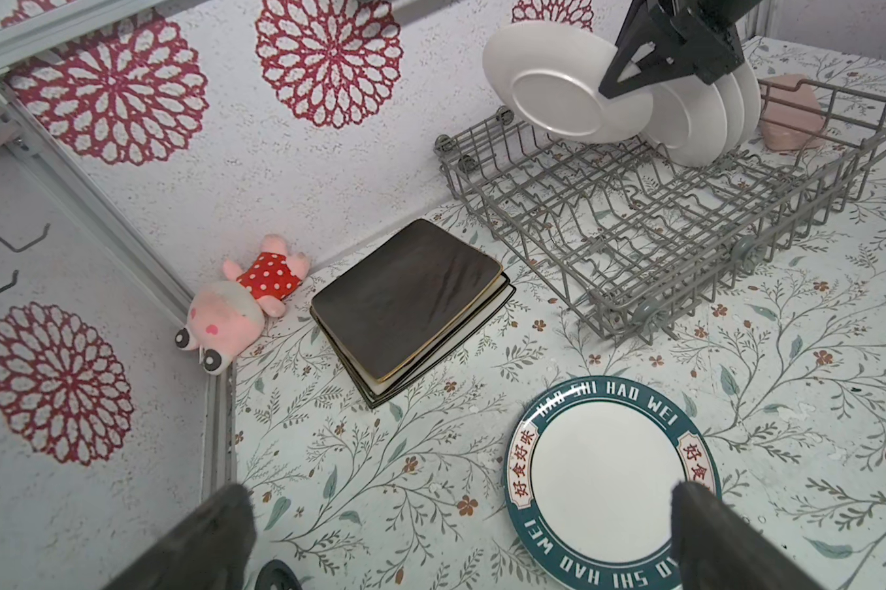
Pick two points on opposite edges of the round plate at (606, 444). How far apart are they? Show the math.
True span: about 17.6 cm
Edges: (563, 583), (650, 388)
Span in the image = sqrt((650 - 563)^2 + (583 - 388)^2) = 214 px
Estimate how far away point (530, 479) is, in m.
0.407
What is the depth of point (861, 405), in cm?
37.9
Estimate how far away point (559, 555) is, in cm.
35.6
